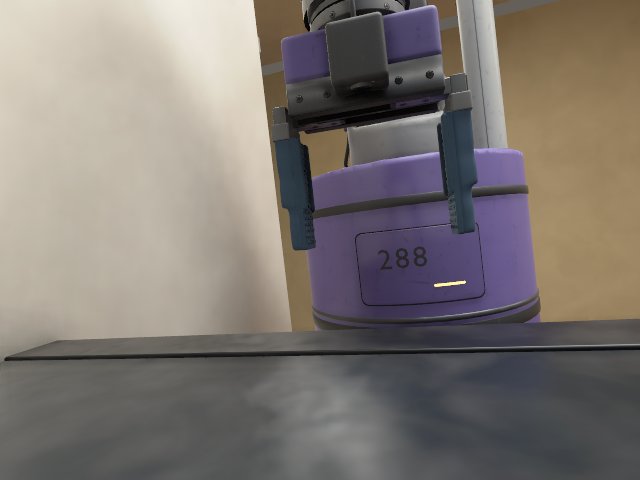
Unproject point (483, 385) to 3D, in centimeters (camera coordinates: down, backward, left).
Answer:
(6.7, -17.1, -7.5)

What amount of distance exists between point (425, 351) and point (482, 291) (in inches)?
9.85

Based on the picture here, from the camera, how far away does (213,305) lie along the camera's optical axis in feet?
2.057

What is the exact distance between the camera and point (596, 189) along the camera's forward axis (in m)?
3.087

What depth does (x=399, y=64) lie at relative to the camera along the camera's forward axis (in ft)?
0.719

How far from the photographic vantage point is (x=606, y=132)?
304.7 centimetres

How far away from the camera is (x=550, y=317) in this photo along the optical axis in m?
3.229

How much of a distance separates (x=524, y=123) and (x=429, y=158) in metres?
3.355

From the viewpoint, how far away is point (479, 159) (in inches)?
17.26

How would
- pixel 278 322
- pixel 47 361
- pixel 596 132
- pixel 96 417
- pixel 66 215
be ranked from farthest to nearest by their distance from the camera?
pixel 596 132, pixel 278 322, pixel 66 215, pixel 47 361, pixel 96 417

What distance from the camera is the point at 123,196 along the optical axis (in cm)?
46.6

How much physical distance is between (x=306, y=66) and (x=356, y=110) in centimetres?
4.3

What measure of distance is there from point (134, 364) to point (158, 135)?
37.9 centimetres

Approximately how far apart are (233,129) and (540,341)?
68.8 cm

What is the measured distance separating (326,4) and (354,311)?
0.346 metres

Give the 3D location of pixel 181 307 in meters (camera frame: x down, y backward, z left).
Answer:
(0.100, -0.549, 0.204)

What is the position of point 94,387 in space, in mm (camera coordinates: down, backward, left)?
(90, -228, 138)

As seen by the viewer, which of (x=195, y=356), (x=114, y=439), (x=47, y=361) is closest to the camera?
(x=114, y=439)

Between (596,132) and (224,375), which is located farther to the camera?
(596,132)

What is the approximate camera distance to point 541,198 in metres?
3.204

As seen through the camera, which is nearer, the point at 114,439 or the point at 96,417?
the point at 114,439

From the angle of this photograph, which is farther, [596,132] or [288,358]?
[596,132]

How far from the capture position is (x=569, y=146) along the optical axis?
123.07 inches
